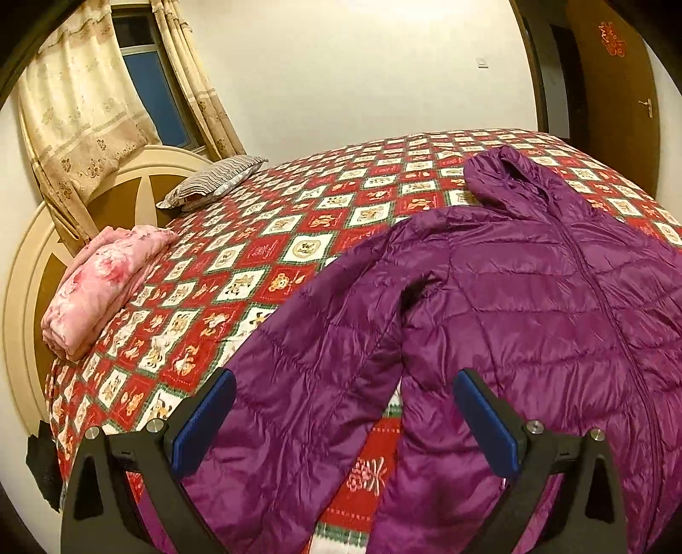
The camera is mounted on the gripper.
From the viewpoint of this photo, point column 197, row 157 is 4 feet away.
The distance between the camera and point column 281, row 73 comes out to 5 feet.
The 3D distance between point column 366, row 139 and point column 326, row 367 comes to 7 feet.
Point column 221, row 401 and point column 281, row 73 sit about 8 feet from each other.
Seen from the camera, point column 366, row 139 lies at a depth of 6 feet.
The distance between the lens and point column 284, row 120 is 6 feet.
